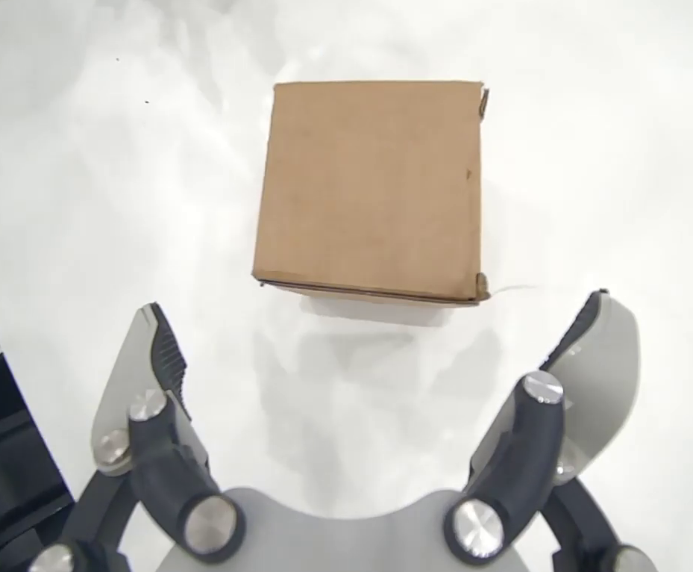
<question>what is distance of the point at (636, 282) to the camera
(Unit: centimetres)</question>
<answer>19.5 centimetres</answer>
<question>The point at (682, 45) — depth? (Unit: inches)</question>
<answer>7.9 inches</answer>
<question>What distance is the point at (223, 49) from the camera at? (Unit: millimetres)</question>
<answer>237 millimetres</answer>
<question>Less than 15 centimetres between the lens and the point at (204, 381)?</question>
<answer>No</answer>
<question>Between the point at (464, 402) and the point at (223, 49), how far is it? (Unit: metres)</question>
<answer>0.279 metres</answer>
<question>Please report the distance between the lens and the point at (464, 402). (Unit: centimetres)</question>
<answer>20.2 centimetres</answer>
